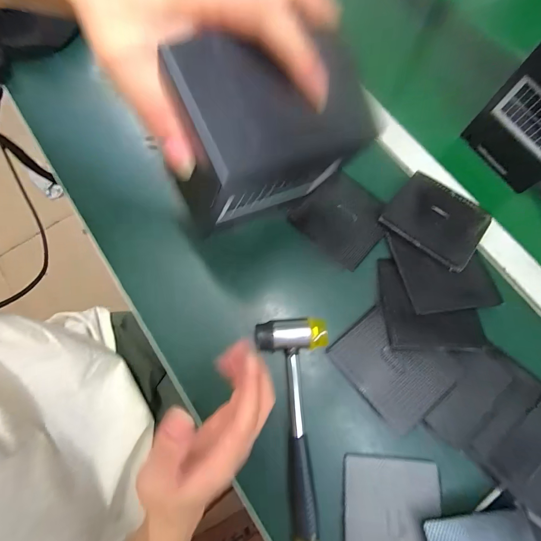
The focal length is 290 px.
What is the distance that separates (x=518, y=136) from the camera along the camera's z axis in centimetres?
35.0

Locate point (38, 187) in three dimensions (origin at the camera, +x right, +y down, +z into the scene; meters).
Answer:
(-0.902, -0.321, 1.118)

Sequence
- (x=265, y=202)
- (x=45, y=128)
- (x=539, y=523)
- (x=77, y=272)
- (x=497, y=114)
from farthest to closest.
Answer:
(x=77, y=272) → (x=45, y=128) → (x=497, y=114) → (x=539, y=523) → (x=265, y=202)

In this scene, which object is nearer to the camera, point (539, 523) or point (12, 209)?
point (539, 523)

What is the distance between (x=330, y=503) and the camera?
29.3cm

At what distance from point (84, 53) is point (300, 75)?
48.2 centimetres

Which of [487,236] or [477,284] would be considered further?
[487,236]

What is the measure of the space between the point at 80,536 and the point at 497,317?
490mm

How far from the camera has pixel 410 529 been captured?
0.29 meters

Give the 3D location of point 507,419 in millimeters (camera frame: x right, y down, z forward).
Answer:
(237, 149, 288)

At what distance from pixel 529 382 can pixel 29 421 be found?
1.713ft

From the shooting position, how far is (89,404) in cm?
37.4

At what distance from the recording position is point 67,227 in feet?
3.79

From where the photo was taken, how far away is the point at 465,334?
0.31 m

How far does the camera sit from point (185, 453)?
19.5 cm

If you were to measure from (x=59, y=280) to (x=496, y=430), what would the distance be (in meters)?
1.35

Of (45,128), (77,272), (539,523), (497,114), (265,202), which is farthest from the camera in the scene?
(77,272)

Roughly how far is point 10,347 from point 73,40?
0.45 metres

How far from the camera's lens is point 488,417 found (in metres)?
0.29

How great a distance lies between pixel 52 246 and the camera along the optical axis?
3.728 feet

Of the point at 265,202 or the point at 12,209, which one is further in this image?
the point at 12,209

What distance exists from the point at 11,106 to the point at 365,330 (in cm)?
59.7

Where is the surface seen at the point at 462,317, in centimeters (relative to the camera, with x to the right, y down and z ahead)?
(21.0, 5.2, 31.5)
